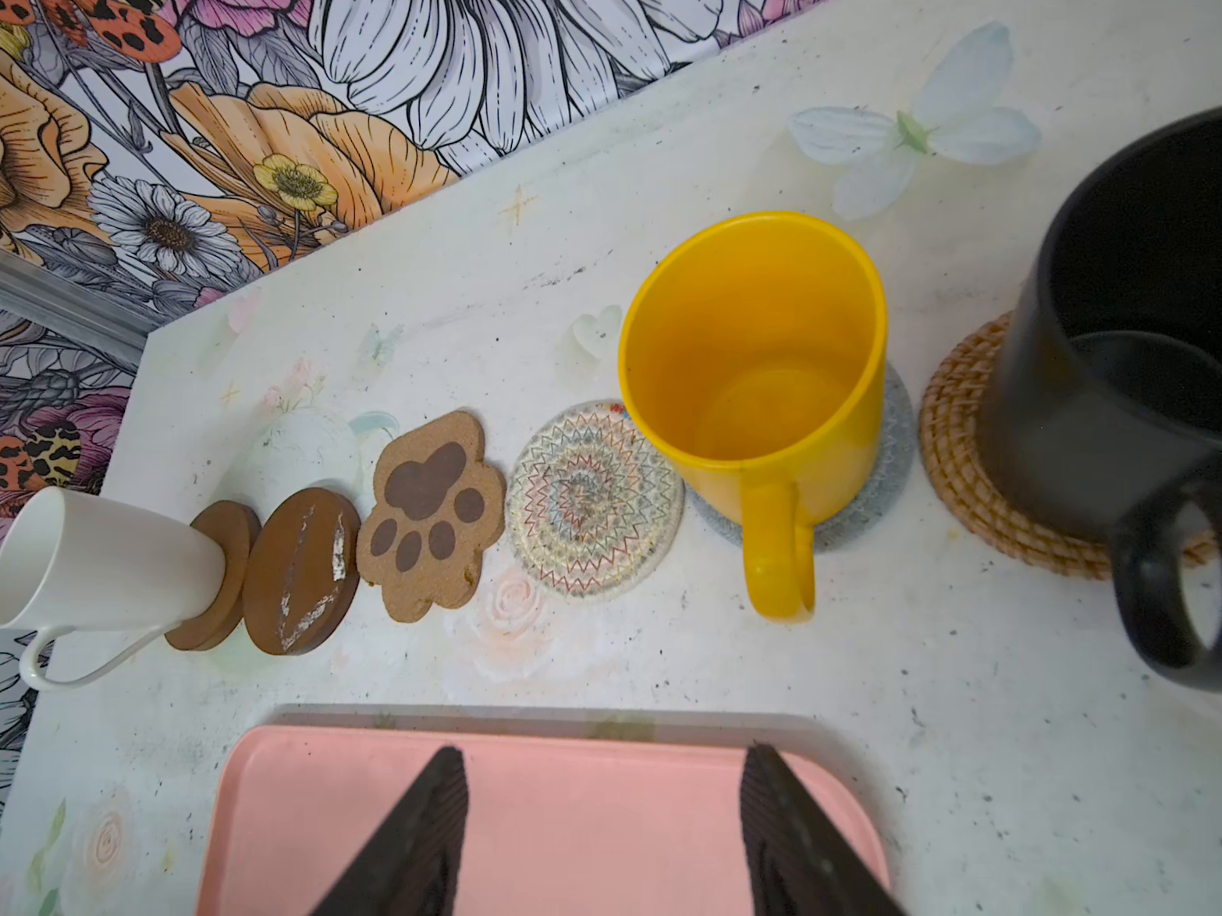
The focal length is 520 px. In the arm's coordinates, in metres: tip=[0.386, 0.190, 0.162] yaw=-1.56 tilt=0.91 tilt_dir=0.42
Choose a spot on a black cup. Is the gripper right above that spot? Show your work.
Black cup: pixel (1196, 367)
Spot straight below the gripper: (759, 716)
Offset right in the image ≈ 0.161 m
Offset up in the image ≈ 0.108 m
Image right, in the arm's axes = (cos(yaw), sin(yaw)) = (cos(-1.56), sin(-1.56)) = (0.011, -1.000)
Image up, in the arm's axes = (-sin(yaw), cos(yaw)) = (1.000, 0.011)
Move = offset right × image right + offset up × image up = 0.161 × (0.011, -1.000) + 0.108 × (1.000, 0.011) = (0.110, -0.160) m
Goal = tip + move = (0.386, 0.190) + (0.110, -0.160) = (0.496, 0.030) m
Length of the move = √(0.110² + (-0.160)²) = 0.194 m
Lined up (within 0.02 m)? 0.194 ≥ 0.02, so no
